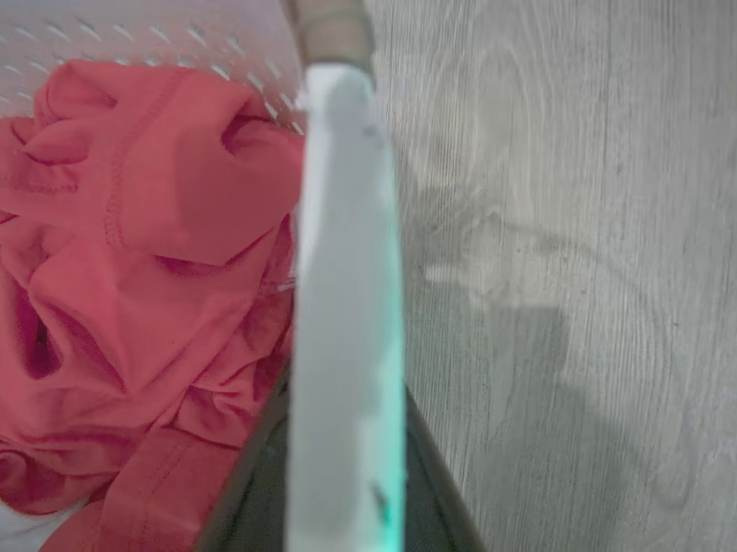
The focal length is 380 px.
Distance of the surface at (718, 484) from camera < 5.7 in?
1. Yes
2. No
2.
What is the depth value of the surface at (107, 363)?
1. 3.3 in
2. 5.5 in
2.
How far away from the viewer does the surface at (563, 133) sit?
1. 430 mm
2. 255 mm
2.
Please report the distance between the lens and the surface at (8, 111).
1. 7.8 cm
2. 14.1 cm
2.
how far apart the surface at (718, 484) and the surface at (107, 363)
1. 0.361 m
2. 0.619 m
1.
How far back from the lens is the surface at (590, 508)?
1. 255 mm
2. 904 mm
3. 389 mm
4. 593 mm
1.
